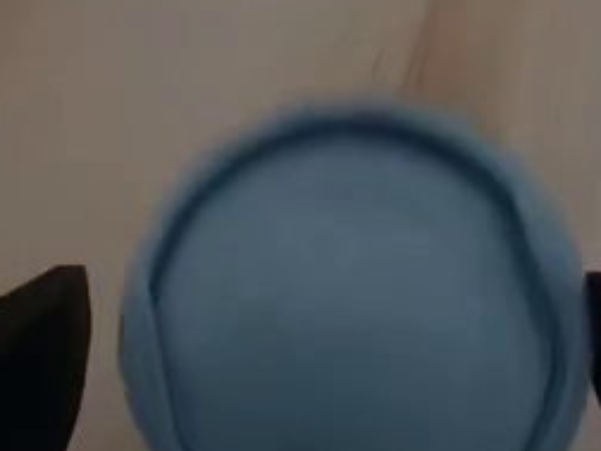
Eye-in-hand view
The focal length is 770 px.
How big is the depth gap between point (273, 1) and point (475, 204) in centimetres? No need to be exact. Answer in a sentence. Point (273, 1) is 6 centimetres farther back.
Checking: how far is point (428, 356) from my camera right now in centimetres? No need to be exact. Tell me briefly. About 11 centimetres from the camera.
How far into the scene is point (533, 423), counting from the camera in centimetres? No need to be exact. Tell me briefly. Looks like 11 centimetres.
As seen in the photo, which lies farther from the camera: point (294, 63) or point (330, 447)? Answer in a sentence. Point (294, 63) sits farther back.
